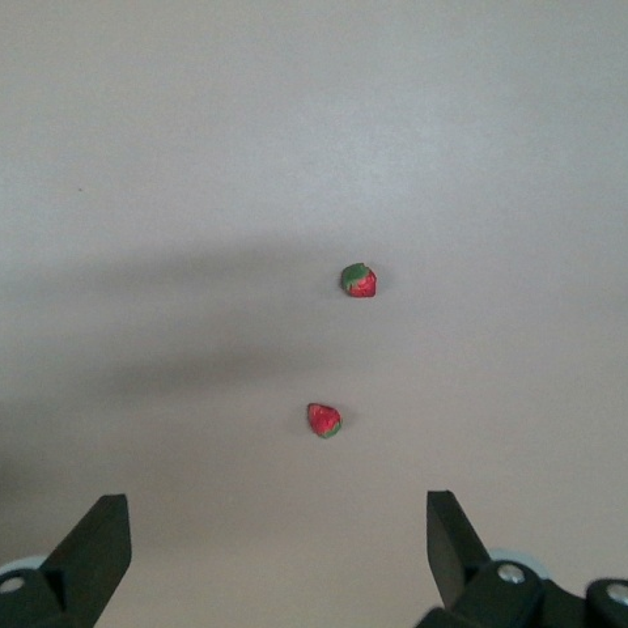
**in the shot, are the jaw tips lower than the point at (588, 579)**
No.

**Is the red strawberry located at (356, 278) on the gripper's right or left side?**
Right.

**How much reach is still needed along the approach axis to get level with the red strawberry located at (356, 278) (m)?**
0.334 m.

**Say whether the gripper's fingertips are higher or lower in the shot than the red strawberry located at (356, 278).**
Lower.

